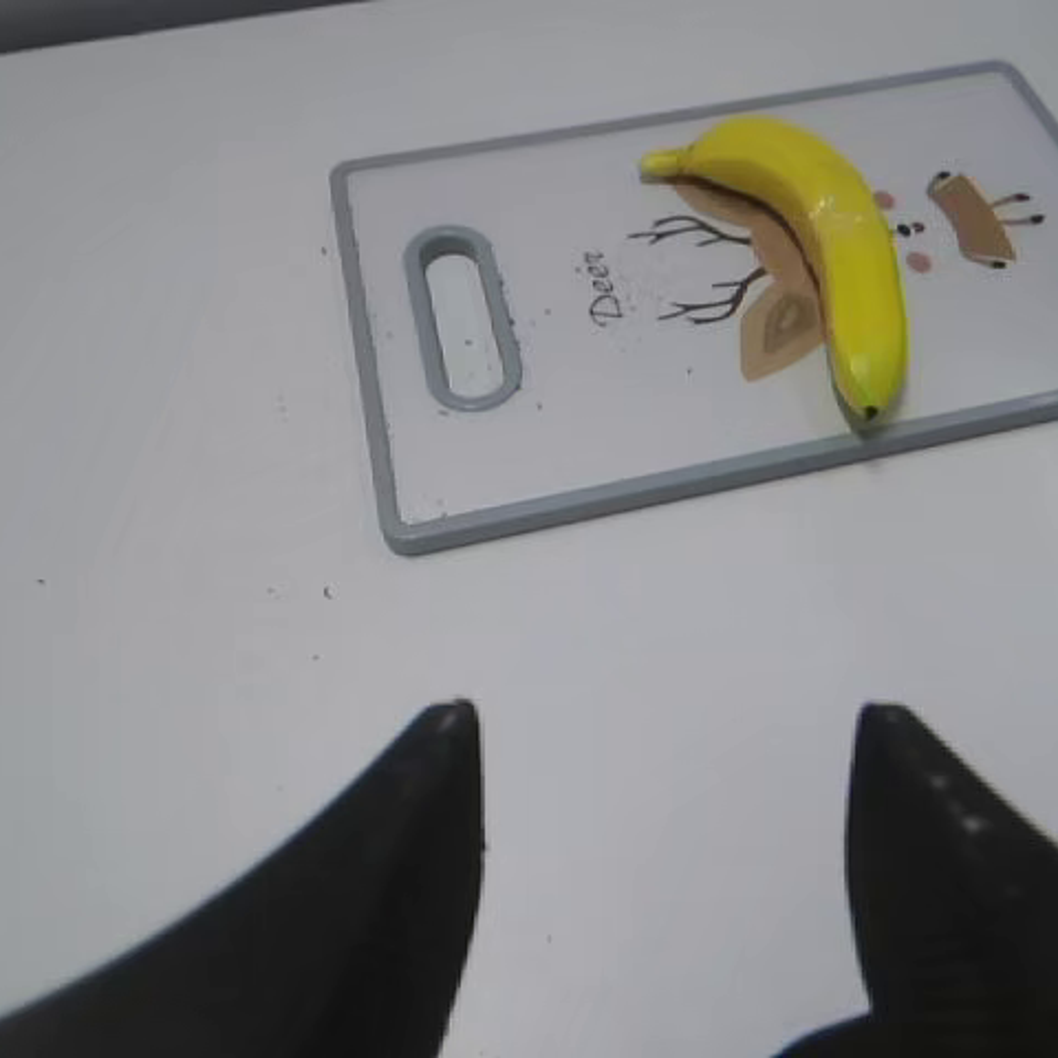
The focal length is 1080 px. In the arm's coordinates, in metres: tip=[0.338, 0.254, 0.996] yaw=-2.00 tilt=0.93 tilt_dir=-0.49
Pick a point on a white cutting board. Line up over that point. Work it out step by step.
White cutting board: at (633, 408)
Where the gripper would land: (595, 1043)
Gap right in the picture ≈ 0.008 m
Gap up in the picture ≈ 0.229 m
Picture right, in the arm's axes = (cos(yaw), sin(yaw)) = (cos(-2.00), sin(-2.00)) = (-0.416, -0.909)
Picture up, in the arm's axes = (-sin(yaw), cos(yaw)) = (0.909, -0.416)
Move = gap right × picture right + gap up × picture up = 0.008 × (-0.416, -0.909) + 0.229 × (0.909, -0.416) = (0.205, -0.103) m
Target = tip + move = (0.338, 0.254) + (0.205, -0.103) = (0.543, 0.151) m
Length of the move = √(0.205² + (-0.103)²) = 0.229 m
Already lined up (within 0.02 m)? 0.229 ≥ 0.02, so no
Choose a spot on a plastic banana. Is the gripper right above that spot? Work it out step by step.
Plastic banana: at (765, 159)
Where the gripper would land: (595, 1043)
Gap right in the picture ≈ 0.063 m
Gap up in the picture ≈ 0.348 m
Picture right, in the arm's axes = (cos(yaw), sin(yaw)) = (cos(-2.00), sin(-2.00)) = (-0.416, -0.909)
Picture up, in the arm's axes = (-sin(yaw), cos(yaw)) = (0.909, -0.416)
Move = gap right × picture right + gap up × picture up = 0.063 × (-0.416, -0.909) + 0.348 × (0.909, -0.416) = (0.290, -0.202) m
Target = tip + move = (0.338, 0.254) + (0.290, -0.202) = (0.628, 0.052) m
Length of the move = √(0.290² + (-0.202)²) = 0.353 m
Lined up (within 0.02 m)? 0.353 ≥ 0.02, so no
